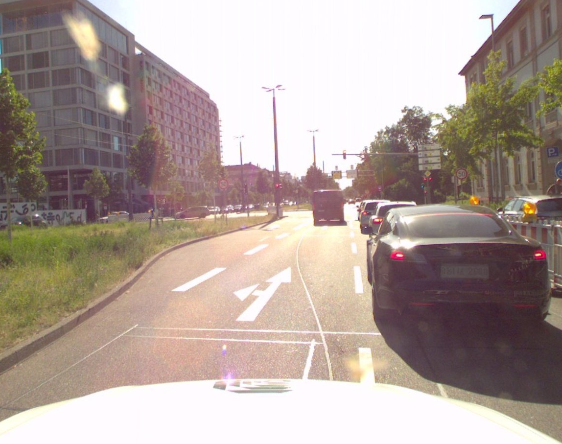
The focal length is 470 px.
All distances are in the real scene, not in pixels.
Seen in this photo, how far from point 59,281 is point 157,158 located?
47.4 feet

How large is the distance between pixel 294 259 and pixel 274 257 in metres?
0.77

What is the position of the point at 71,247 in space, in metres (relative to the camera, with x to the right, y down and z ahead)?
(-5.57, 0.67, 12.18)

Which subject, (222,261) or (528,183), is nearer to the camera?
(222,261)

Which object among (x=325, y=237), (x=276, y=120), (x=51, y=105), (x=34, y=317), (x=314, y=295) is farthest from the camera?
(x=51, y=105)

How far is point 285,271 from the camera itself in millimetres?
10369

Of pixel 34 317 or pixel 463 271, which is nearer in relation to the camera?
pixel 463 271

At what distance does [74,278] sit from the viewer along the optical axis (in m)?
8.47

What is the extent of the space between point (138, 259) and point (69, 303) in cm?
409

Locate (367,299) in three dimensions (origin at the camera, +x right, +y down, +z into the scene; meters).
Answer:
(1.29, 1.16, 7.45)

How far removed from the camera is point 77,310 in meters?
6.54

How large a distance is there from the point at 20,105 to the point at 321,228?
1646 centimetres

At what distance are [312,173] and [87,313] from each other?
74641 millimetres

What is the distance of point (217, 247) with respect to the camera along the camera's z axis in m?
16.4

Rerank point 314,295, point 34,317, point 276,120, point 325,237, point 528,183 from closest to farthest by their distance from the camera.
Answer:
1. point 34,317
2. point 314,295
3. point 325,237
4. point 528,183
5. point 276,120

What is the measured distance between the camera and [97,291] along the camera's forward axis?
7.75 m

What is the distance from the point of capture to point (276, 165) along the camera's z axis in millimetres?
45048

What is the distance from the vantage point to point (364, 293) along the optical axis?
794cm

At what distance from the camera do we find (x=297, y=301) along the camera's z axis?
7.35 m

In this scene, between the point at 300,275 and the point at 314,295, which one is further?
the point at 300,275

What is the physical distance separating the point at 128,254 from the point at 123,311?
5250 millimetres

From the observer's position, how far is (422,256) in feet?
17.4

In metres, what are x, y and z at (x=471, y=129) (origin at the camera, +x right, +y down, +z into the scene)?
(8.87, -4.32, 23.02)
